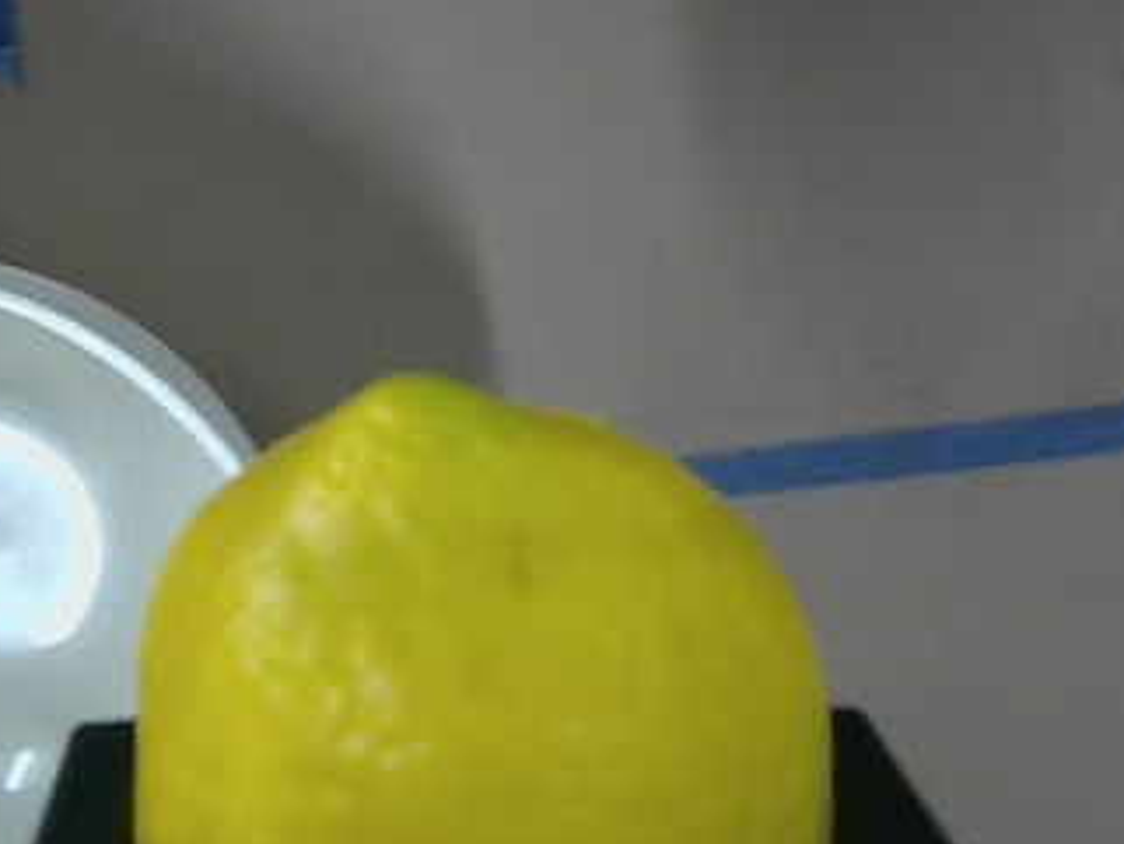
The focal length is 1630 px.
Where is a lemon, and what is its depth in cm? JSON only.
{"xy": [488, 779], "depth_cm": 12.0}
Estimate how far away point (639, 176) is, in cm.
29.9
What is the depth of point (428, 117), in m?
0.30
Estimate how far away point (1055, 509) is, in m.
0.31
